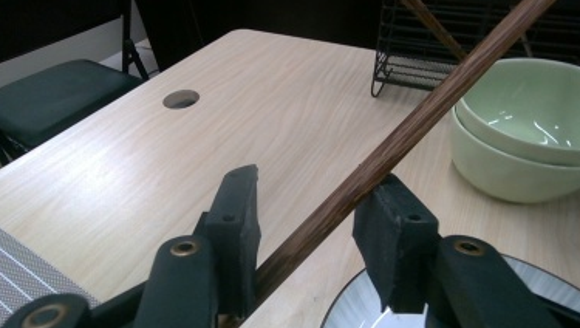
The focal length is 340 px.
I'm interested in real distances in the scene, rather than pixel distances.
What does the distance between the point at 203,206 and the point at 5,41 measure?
714 mm

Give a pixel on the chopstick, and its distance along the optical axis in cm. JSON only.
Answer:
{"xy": [379, 161], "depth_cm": 9.0}

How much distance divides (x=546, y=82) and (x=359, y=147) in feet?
0.56

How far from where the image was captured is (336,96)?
44.2 centimetres

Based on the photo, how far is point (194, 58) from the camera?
546 millimetres

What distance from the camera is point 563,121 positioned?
30.4cm

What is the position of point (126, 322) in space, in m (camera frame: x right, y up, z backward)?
(-0.031, -0.030, -0.062)

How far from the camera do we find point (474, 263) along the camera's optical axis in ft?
0.21

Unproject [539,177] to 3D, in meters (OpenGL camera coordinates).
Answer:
(0.182, -0.010, -0.251)

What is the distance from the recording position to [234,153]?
0.36 metres

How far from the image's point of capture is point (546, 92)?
30.8 centimetres

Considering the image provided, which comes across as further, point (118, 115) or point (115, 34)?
point (115, 34)

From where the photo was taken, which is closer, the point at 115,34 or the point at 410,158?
the point at 410,158

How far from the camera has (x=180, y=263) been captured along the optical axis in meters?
0.06

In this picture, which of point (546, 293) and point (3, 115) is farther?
point (3, 115)

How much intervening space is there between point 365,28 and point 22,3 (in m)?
0.92

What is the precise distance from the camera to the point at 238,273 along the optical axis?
0.240ft
